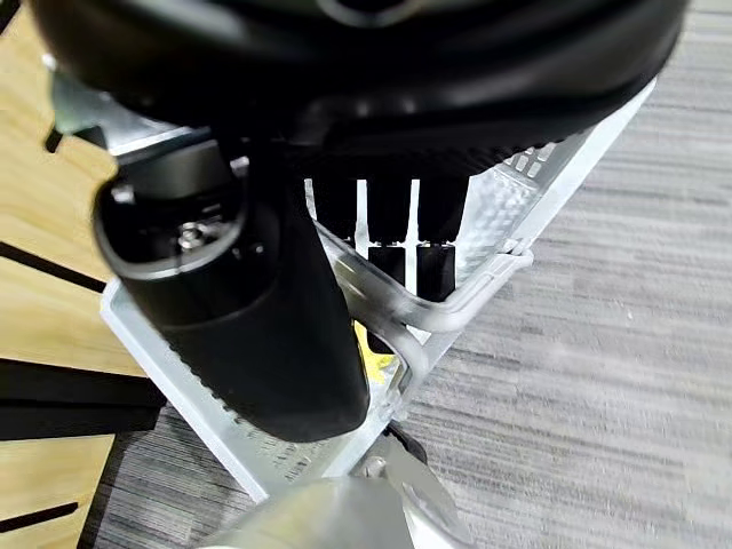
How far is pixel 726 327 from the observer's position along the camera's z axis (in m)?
0.55

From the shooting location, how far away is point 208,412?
0.30 meters

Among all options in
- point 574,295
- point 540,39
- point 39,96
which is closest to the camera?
point 540,39

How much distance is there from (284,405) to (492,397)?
55.9cm

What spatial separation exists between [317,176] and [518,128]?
0.04 meters

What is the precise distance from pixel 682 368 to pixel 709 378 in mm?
39

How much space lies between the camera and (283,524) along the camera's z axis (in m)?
0.12

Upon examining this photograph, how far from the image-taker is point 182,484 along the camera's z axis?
1.985 feet

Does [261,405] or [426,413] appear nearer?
[261,405]

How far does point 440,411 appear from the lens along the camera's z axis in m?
0.57

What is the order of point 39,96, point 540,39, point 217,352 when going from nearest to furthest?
point 540,39 → point 217,352 → point 39,96

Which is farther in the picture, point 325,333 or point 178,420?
point 178,420

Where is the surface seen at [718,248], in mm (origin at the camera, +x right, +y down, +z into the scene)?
(612, -62, 588)

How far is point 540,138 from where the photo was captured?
0.06 meters

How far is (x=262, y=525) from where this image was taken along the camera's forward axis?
12.3 cm

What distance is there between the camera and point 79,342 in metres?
0.47

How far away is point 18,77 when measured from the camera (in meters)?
0.36

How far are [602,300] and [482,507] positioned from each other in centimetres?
39.3

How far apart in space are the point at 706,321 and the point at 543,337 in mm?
253

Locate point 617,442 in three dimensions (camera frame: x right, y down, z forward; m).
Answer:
(0.383, 0.239, 0.521)

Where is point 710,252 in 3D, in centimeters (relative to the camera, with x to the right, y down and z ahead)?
(59.7, -5.6, 58.8)

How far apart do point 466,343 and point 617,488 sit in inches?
11.55

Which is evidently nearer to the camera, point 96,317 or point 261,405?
point 261,405
